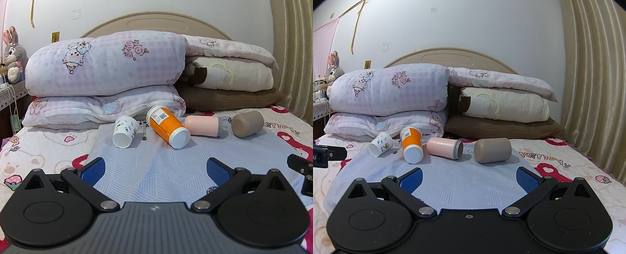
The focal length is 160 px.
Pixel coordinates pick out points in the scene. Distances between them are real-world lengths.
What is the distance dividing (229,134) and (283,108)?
58.0 centimetres

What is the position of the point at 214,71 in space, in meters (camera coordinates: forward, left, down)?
(0.616, -0.248, -0.235)

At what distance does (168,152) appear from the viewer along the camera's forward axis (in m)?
0.40

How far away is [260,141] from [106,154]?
464 millimetres

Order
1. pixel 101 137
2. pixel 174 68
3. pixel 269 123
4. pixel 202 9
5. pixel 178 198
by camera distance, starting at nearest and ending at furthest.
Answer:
pixel 178 198 → pixel 101 137 → pixel 174 68 → pixel 269 123 → pixel 202 9

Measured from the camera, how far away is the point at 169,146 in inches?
16.79

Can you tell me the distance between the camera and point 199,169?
1.113 ft

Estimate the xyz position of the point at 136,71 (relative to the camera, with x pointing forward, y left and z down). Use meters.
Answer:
(0.492, 0.065, -0.177)

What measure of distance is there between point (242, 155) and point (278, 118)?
471 mm

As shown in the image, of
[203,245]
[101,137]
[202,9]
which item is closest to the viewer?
[203,245]

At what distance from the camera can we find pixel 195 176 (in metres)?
0.32

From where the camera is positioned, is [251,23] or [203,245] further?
[251,23]

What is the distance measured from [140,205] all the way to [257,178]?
0.07 meters

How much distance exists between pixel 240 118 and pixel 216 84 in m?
0.27

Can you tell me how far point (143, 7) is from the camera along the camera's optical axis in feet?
2.88

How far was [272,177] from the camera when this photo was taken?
0.07m

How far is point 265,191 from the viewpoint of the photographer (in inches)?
2.44

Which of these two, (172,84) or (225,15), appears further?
(225,15)

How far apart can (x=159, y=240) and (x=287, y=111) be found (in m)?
1.01

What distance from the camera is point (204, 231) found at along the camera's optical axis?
0.05 m

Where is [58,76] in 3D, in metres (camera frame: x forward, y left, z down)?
(0.437, 0.328, -0.168)

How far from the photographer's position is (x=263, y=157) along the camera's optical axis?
1.169 ft
